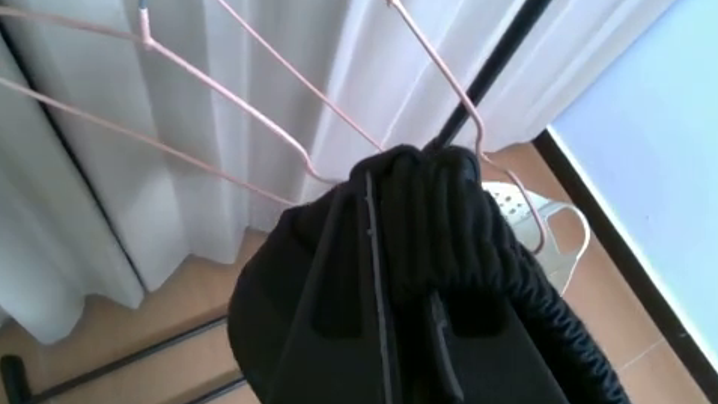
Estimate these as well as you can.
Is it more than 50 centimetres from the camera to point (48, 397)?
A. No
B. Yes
B
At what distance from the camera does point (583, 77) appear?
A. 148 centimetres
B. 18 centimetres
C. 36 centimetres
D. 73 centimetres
A
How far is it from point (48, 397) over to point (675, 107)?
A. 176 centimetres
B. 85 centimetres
A
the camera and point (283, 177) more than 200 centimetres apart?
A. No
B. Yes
A
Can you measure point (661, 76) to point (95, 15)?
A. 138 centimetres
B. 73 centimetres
A
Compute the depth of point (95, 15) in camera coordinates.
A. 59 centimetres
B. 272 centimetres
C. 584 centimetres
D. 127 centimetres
A
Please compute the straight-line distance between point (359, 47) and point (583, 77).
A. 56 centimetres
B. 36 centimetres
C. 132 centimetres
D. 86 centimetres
D
